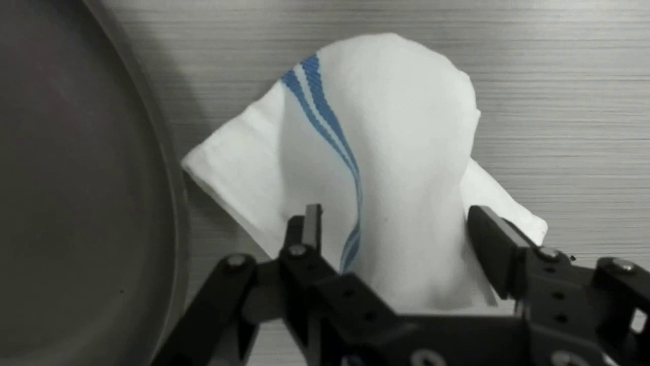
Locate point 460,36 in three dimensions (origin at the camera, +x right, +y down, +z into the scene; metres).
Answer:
(0.072, -0.079, 0.199)

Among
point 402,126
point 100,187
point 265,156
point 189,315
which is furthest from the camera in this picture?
point 100,187

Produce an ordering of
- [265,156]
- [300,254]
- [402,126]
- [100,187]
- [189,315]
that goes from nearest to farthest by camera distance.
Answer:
[189,315] → [300,254] → [402,126] → [265,156] → [100,187]

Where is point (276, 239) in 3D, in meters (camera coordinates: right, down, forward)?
(-0.025, 0.029, 0.195)

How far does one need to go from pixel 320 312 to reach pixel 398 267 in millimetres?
58

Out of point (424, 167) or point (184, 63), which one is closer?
point (424, 167)

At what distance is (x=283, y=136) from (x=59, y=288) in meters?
0.17

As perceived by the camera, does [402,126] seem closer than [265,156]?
Yes

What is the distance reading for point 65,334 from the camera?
9.17 inches

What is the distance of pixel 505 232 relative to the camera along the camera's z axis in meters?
0.14

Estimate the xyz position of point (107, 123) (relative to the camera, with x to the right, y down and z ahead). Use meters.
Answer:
(-0.119, -0.034, 0.205)

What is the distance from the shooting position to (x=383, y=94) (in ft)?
0.50

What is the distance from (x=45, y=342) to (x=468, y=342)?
0.26 meters

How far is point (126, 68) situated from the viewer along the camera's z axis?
0.653ft

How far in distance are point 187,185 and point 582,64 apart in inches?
9.10

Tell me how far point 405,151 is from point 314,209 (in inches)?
1.75

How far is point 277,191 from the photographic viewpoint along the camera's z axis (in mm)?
192

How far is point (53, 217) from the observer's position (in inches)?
8.60

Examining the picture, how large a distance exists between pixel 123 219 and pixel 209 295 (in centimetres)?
14.9

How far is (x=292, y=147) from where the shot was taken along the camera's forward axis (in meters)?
0.18

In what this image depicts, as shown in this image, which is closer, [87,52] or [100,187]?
[87,52]

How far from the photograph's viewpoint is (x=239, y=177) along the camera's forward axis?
195 millimetres

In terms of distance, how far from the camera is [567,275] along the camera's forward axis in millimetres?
113
